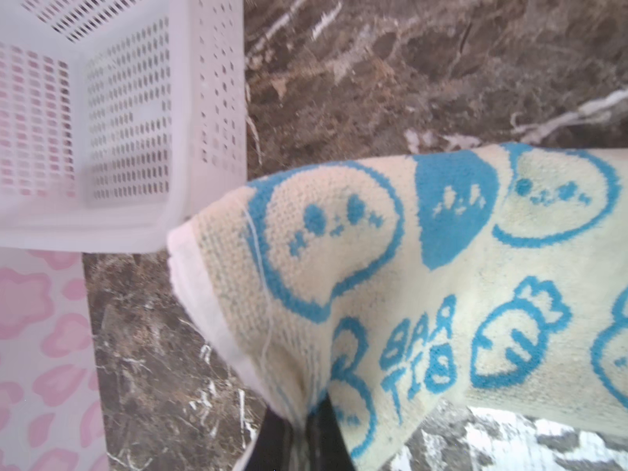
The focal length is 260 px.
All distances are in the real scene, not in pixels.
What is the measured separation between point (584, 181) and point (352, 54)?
157 mm

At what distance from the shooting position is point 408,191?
86mm

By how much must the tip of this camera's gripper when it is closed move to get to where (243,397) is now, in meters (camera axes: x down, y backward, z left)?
(0.098, -0.162, 0.063)

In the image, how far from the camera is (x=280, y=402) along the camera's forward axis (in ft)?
0.216

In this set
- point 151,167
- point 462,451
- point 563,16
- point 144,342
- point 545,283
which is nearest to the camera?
point 545,283

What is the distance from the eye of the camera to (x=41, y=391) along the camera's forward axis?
0.358 meters

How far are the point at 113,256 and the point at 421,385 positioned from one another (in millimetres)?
377

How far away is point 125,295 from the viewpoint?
0.327 meters

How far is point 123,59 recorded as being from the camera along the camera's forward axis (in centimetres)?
29.7

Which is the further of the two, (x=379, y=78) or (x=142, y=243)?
(x=379, y=78)

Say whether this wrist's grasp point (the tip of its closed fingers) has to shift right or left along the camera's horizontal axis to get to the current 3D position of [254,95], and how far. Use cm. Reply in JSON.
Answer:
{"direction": "left", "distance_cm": 4.7}

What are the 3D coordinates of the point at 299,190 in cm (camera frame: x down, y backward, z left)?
(-1.1, -6.7, 0.4)

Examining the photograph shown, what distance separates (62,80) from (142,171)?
17.8 cm

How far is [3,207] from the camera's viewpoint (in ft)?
0.919

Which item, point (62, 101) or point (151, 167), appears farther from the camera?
point (62, 101)

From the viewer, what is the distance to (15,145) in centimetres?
29.0

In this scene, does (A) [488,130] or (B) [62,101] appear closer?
(A) [488,130]

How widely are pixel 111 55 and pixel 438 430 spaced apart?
48.0 cm

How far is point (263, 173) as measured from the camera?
233 millimetres

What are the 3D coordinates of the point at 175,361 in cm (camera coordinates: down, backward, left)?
(13.5, -29.4, 15.9)

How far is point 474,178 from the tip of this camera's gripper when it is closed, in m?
0.099

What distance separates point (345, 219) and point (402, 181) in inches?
1.05

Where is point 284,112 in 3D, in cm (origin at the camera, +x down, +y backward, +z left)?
(-9.7, -22.2, 2.6)

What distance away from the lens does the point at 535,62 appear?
15.8 cm

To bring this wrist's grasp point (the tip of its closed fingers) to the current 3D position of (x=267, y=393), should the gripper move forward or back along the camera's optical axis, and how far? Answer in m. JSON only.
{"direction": "back", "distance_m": 0.030}

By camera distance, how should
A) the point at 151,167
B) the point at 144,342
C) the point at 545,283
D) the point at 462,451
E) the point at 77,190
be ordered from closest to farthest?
the point at 545,283 < the point at 462,451 < the point at 151,167 < the point at 144,342 < the point at 77,190

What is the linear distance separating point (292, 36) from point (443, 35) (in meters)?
0.114
